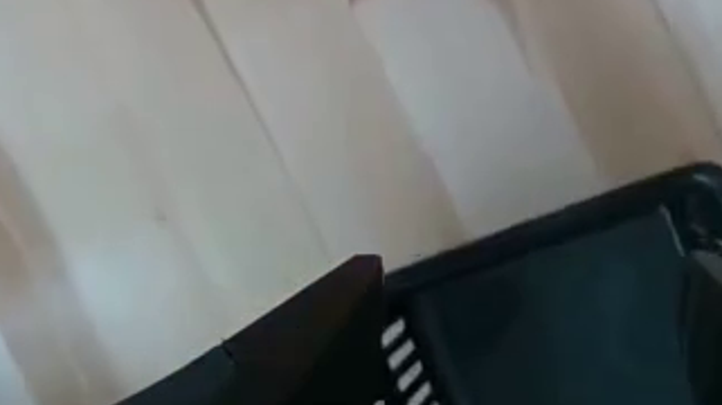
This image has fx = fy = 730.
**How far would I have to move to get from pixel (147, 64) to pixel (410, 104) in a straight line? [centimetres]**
9.1 centimetres.

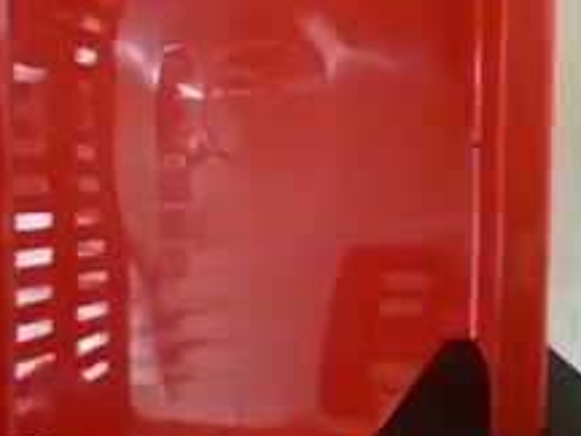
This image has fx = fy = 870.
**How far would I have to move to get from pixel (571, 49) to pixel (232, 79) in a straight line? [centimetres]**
9.5 centimetres.

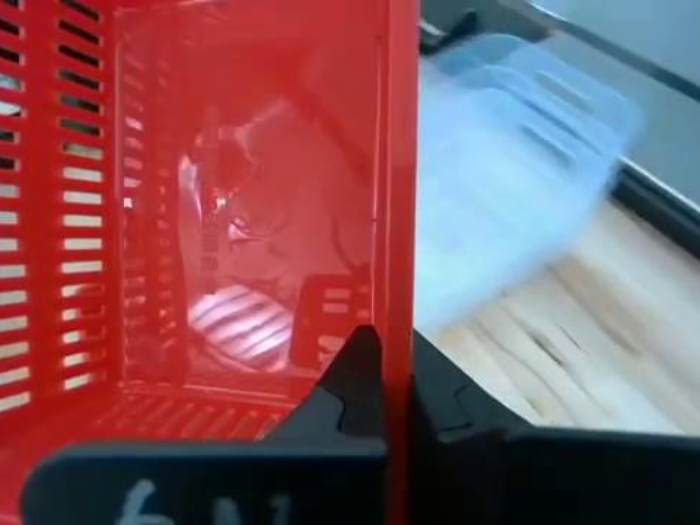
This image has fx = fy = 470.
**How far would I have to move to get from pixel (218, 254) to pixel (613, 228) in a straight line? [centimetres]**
34.7 centimetres.

